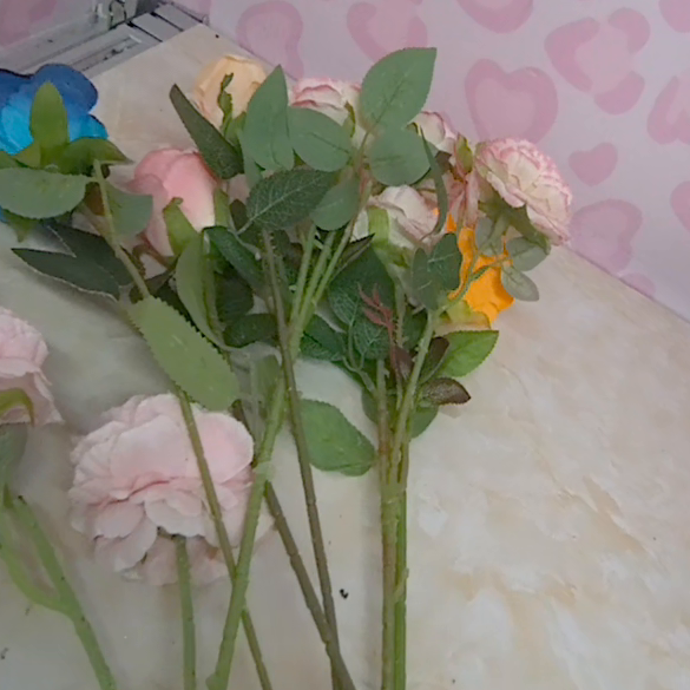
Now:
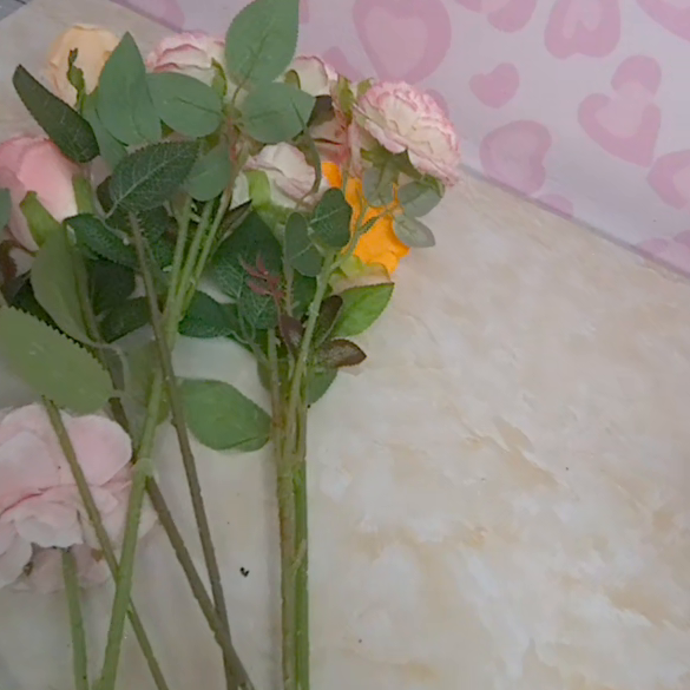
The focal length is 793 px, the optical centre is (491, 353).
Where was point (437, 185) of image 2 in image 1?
[545, 243]
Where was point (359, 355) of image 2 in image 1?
[463, 396]
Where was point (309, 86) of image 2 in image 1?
[430, 139]
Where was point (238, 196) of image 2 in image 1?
[359, 230]
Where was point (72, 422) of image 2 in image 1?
[202, 417]
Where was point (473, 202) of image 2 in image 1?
[564, 270]
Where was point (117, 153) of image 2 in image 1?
[256, 175]
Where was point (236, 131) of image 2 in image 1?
[362, 170]
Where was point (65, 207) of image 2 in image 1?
[204, 217]
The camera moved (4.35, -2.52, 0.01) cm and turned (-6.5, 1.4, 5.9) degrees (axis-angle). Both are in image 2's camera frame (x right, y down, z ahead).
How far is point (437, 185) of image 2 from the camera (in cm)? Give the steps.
Same point in image 1: (545, 243)
Lens distortion: small, but non-square pixels can throw off triangulation
Estimated depth ≈ 45.5 cm
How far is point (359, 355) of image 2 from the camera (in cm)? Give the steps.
Same point in image 1: (463, 396)
Lens distortion: small
Corrected for the turn = (463, 396) rotated by (6.5, -1.4, -5.9) degrees = (444, 310)
Parallax in x = 444 - 359 = 85 px
Pixels from centre = 444 - 491 = -47 px
Depth = (focal length · move right - pixels from centre · move ahead) / parallax = (793 · 4.35 - (-47) · 0.01) / 85 = (3449.55 - (-0.47)) / 85 = 3450.02 / 85 = 40.6 cm
